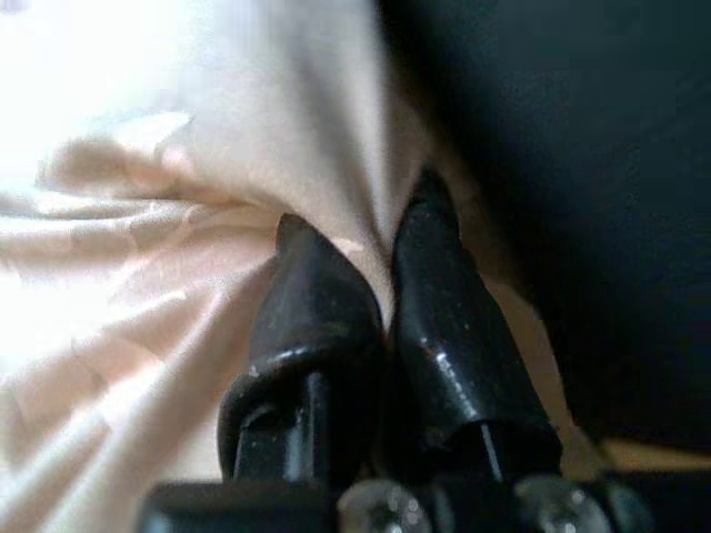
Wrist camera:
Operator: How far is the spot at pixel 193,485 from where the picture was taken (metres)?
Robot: about 0.053 m
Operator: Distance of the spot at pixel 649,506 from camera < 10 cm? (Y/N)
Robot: Y
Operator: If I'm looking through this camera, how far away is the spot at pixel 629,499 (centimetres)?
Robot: about 5.2 cm
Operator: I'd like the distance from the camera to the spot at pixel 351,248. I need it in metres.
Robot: about 0.062 m
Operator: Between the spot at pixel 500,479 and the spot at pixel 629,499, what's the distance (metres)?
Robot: about 0.016 m
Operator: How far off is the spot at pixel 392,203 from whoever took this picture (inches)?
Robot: about 2.6 in
